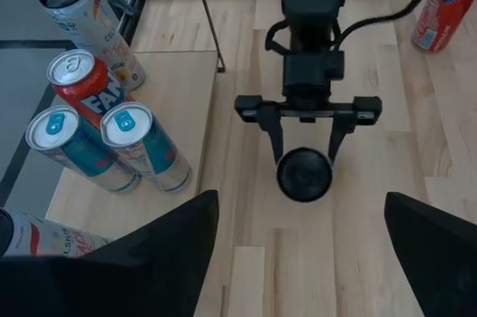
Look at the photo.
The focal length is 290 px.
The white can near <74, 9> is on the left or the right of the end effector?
It's left for the white can near <74, 9>.
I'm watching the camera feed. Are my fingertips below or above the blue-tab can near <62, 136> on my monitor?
The fingertips appear below the blue-tab can near <62, 136> in the 2D image.
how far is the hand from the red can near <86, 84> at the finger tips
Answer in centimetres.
34.5 cm, roughly.
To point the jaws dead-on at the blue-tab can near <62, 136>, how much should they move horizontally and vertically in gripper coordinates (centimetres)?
It's 22.7 cm left and 2.3 cm down.
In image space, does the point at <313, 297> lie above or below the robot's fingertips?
The point at <313, 297> appears below the robot's fingertips in the frame.
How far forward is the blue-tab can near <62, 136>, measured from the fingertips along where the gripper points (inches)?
7.0 in ahead.
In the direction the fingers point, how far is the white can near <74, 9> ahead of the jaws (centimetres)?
Roughly 28.6 cm ahead of the tips.
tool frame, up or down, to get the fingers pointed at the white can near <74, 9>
It's up.
